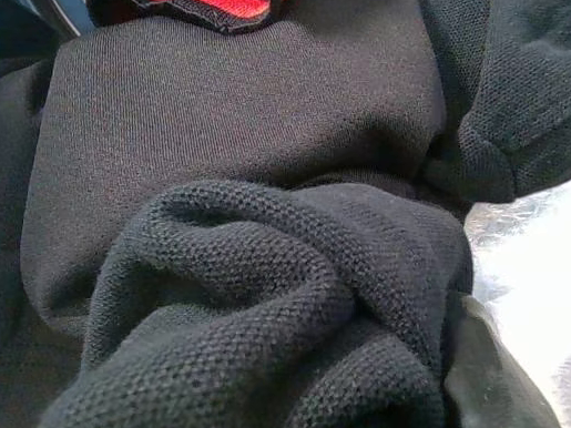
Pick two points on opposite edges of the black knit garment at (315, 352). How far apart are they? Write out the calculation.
Physical size ~ 5.6 cm
Edge pixels: (85, 349), (441, 355)
Size in pixels = sqrt((441 - 85)**2 + (355 - 349)**2) = 356 px
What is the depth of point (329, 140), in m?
0.103
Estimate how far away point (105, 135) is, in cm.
10.0
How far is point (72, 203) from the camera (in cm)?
9.6
